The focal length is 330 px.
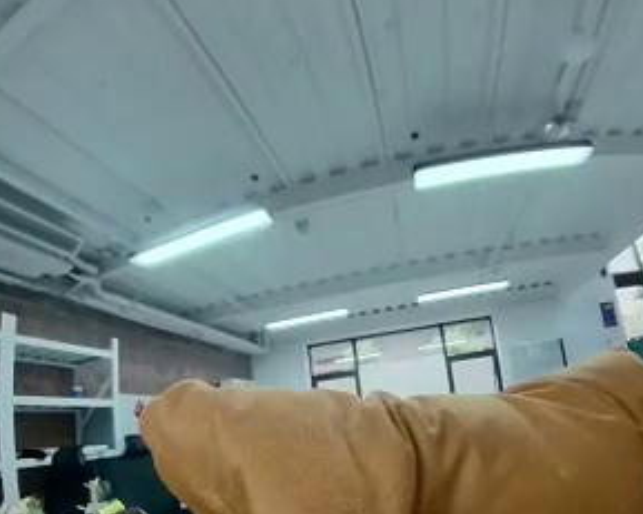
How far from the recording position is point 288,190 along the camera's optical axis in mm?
2662

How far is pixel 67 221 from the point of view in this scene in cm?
234.4

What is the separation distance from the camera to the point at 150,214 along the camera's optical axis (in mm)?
2667

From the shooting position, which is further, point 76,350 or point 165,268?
point 165,268

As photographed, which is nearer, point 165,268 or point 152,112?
point 152,112

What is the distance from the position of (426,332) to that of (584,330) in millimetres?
2451

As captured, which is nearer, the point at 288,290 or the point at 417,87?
the point at 417,87

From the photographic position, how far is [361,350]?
16.225ft

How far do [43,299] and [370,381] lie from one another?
4.187 meters

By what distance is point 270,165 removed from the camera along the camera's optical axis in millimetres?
2448

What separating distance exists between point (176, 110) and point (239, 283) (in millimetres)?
2548

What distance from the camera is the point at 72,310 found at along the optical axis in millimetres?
2890

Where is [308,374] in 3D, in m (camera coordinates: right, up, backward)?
(-0.208, -1.726, -4.791)

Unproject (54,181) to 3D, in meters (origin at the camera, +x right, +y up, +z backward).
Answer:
(-1.808, 0.635, -2.093)

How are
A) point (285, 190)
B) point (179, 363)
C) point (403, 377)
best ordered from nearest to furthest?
point (285, 190) < point (179, 363) < point (403, 377)

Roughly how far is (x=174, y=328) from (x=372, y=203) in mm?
2789

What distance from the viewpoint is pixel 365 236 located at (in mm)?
3542

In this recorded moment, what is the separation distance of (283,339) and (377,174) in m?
3.421

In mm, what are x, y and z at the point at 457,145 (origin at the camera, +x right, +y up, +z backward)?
(944, 831, -2402)

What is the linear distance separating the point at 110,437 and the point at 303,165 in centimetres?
262.1

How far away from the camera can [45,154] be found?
1.888m

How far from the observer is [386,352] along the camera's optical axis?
4856 millimetres

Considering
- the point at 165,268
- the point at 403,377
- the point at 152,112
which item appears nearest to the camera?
the point at 152,112
